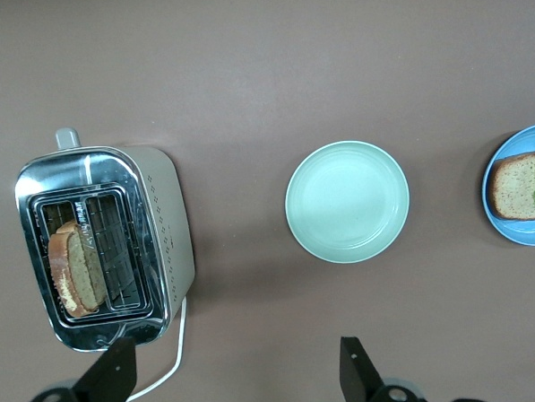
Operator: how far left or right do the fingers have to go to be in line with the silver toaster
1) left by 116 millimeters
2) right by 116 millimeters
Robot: 1
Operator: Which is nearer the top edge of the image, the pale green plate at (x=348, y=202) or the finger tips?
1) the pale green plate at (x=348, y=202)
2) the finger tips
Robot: 1
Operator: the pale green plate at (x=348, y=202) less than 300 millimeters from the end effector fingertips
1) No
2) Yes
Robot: 1
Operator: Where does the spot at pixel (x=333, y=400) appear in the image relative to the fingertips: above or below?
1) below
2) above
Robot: 1
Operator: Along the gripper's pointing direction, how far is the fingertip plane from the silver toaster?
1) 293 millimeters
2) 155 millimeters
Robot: 1
